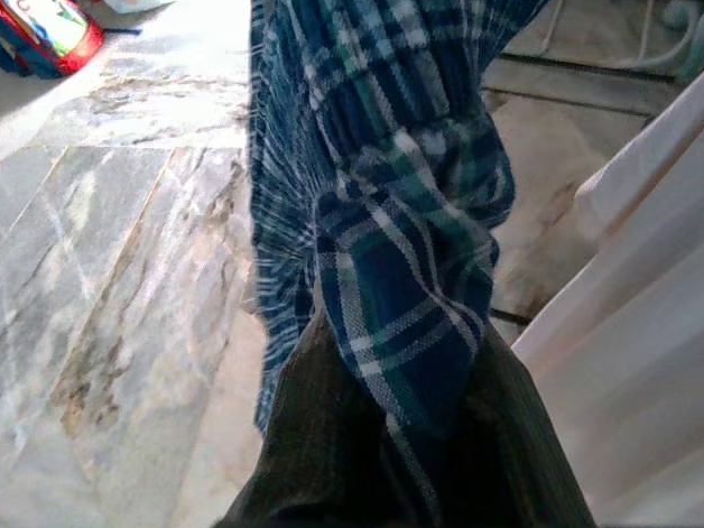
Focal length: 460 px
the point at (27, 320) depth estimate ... 0.948 m
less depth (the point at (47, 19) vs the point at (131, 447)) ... The point at (131, 447)
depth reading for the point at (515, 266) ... 0.913 m
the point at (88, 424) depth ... 0.825 m
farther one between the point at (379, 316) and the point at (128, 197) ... The point at (128, 197)
